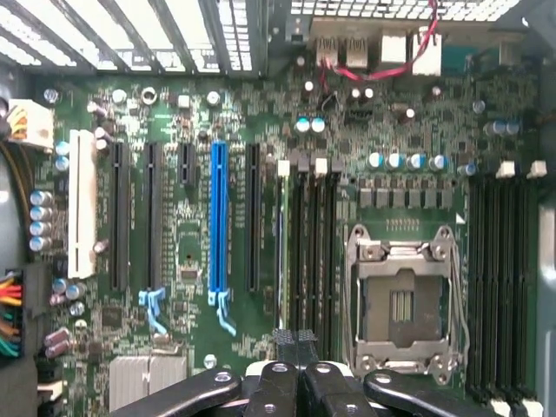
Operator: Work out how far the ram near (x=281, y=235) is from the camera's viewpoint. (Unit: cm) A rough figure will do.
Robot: 20 cm
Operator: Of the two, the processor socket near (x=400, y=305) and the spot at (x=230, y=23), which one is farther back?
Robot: the processor socket near (x=400, y=305)
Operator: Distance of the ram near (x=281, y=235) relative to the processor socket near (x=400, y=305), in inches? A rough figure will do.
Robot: 4 in
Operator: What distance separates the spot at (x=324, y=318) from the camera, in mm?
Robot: 217 mm
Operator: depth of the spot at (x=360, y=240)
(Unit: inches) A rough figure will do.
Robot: 9 in
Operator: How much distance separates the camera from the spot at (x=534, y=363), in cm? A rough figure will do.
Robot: 22 cm
